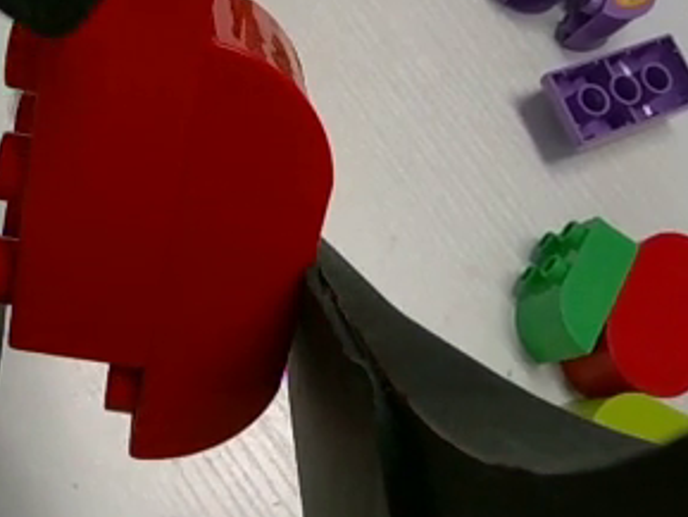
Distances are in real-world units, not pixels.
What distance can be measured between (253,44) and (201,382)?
48 mm

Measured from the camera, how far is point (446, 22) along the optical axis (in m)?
0.40

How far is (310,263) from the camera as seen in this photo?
0.12 metres

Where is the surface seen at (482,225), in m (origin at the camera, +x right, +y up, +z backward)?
(0.052, 0.014, -0.378)

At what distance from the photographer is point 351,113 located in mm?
371

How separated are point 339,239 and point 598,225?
0.09m

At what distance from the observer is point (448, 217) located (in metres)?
0.37

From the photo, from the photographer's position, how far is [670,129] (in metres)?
0.42

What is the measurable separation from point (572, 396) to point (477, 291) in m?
0.05

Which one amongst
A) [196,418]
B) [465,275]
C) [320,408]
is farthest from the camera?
[465,275]

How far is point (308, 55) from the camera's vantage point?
37.1cm

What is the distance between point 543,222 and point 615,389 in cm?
7.0

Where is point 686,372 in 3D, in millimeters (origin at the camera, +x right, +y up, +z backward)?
(117, -38, -355)

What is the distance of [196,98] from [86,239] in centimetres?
2.3

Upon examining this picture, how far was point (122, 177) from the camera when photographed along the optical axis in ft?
0.37

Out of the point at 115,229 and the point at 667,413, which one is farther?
the point at 667,413

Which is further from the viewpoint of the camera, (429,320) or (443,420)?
(429,320)

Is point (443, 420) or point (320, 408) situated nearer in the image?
point (443, 420)

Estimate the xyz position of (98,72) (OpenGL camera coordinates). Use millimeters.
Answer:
(-29, 22, -106)

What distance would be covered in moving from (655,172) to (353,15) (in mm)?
141

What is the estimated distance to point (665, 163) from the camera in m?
0.41

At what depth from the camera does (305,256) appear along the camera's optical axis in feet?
0.41

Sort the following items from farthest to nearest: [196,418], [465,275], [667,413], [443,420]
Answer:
[465,275], [667,413], [196,418], [443,420]
